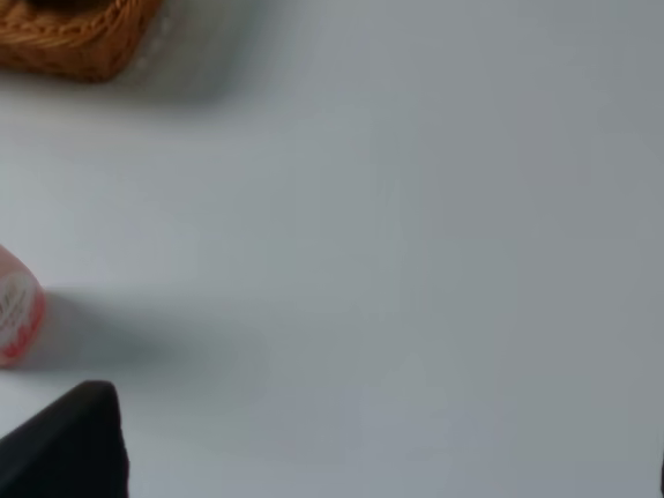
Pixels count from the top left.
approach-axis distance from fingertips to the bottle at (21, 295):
23 cm.
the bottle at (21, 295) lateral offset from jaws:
Left by 19 cm.
